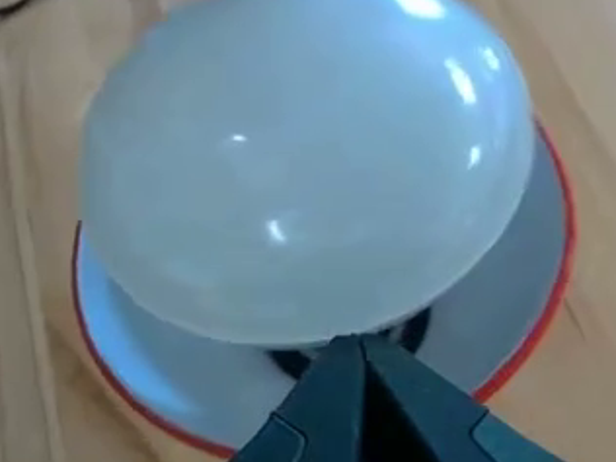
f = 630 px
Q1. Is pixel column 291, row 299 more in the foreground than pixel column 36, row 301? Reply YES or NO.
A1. YES

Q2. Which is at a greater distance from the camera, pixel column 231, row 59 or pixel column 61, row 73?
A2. Pixel column 61, row 73

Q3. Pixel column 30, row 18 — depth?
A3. Approximately 37.8 cm

